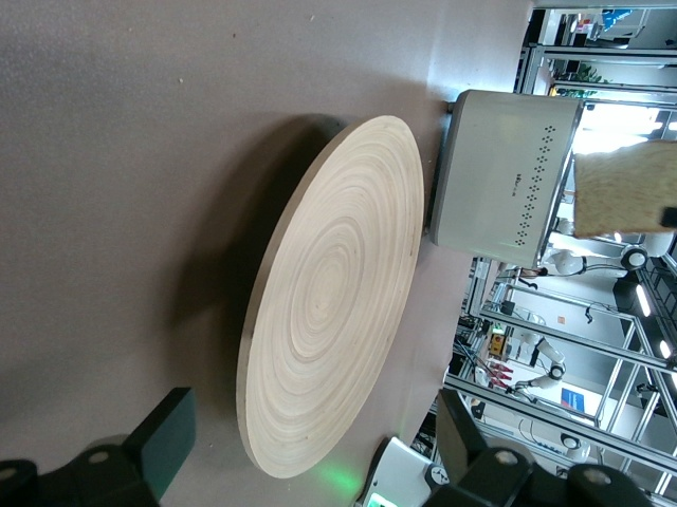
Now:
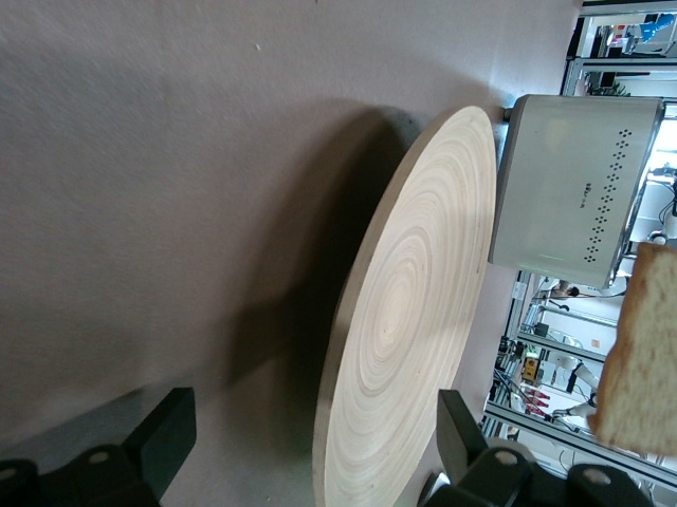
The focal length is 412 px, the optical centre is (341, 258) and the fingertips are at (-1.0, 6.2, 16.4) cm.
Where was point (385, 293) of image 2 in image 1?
[315, 274]
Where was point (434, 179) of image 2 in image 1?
[357, 175]
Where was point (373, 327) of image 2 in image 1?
[304, 303]
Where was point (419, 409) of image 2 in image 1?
[355, 375]
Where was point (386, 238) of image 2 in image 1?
[309, 228]
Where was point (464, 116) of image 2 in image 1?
[376, 124]
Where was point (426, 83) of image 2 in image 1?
[355, 89]
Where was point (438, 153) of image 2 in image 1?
[355, 155]
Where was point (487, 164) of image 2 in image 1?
[411, 160]
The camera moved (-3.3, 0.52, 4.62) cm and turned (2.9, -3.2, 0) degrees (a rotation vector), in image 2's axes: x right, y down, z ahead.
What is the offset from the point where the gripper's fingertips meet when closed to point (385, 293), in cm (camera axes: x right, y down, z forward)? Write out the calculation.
Match in image 1: (315, 274)
Lens distortion: small
Without the rotation = (315, 274) rotated by (-2.9, 3.2, 0) degrees = (338, 295)
Disparity in x = 338 - 385 = -47 px
Pixels from centre = 338 - 341 = -3 px
Depth = (focal length * move right - pixels from centre * move ahead) / disparity = (412 * (-3.3) - (-3) * 4.62) / (-47) = (-1359.6 - (-13.86)) / (-47) = -1345.74 / (-47) = 28.6 cm
Right of the camera = (x - centre x) * depth / focal length = (385 - 341) * 28.6 / 412 = 3.1 cm
Down from the camera = (y - centre y) * depth / focal length = (293 - 258) * 28.6 / 412 = 2.4 cm
Offset = (right, down, depth) - fingertips = (3.1, 2.4, 28.6) - (-1.0, 6.2, 16.4) = (4.1, -3.8, 12.2) cm
Would closing now pinch that exact spot? no
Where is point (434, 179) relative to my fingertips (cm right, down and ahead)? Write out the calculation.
Match in image 1: (357, 175)
Lens distortion: small
Without the rotation = (357, 175) rotated by (-2.9, 3.2, 0) degrees = (380, 196)
Disparity in x = 380 - 434 = -54 px
Pixels from centre = 380 - 341 = 39 px
Depth = (focal length * move right - pixels from centre * move ahead) / disparity = (412 * (-3.3) - 39 * 4.62) / (-54) = (-1359.6 - 180.18) / (-54) = -1539.78 / (-54) = 28.5 cm
Right of the camera = (x - centre x) * depth / focal length = (434 - 341) * 28.5 / 412 = 6.4 cm
Down from the camera = (y - centre y) * depth / focal length = (179 - 258) * 28.5 / 412 = -5.5 cm
Offset = (right, down, depth) - fingertips = (6.4, -5.5, 28.5) - (-1.0, 6.2, 16.4) = (7.4, -11.7, 12.1) cm
Would closing now pinch that exact spot? no
